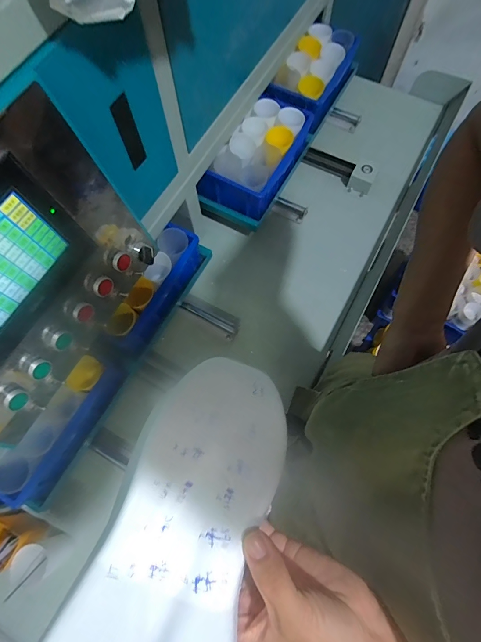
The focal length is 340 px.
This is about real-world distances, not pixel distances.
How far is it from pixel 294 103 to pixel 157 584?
913 mm

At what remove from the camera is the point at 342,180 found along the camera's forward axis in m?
0.90

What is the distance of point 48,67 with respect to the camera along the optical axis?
32.5 centimetres

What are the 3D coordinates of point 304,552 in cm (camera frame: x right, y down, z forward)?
(4.8, 17.5, 25.7)

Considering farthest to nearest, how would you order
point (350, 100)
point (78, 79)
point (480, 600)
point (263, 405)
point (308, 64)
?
point (350, 100) > point (308, 64) > point (78, 79) > point (263, 405) > point (480, 600)

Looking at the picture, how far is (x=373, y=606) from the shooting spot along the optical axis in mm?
233

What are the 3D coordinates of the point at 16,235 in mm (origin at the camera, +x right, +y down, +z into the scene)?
(-230, -88, 351)

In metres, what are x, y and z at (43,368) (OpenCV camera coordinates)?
(-0.252, 0.060, 0.435)

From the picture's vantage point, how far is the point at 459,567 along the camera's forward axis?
0.19 meters

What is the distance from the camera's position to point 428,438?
0.22m

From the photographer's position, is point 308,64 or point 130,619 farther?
point 308,64

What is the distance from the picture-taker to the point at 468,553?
19.0cm

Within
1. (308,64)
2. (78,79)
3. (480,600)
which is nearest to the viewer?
(480,600)

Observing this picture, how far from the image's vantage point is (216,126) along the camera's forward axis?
2.281 feet

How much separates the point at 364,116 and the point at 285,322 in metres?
0.70

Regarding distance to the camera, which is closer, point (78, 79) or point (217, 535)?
point (217, 535)

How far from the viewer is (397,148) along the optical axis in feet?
3.41

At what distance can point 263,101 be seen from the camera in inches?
31.09

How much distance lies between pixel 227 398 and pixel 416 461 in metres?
0.13

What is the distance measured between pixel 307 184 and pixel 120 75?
0.57 metres

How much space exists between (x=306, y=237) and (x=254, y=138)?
26.3 cm

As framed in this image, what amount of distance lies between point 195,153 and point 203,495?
605 mm

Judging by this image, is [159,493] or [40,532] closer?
[159,493]
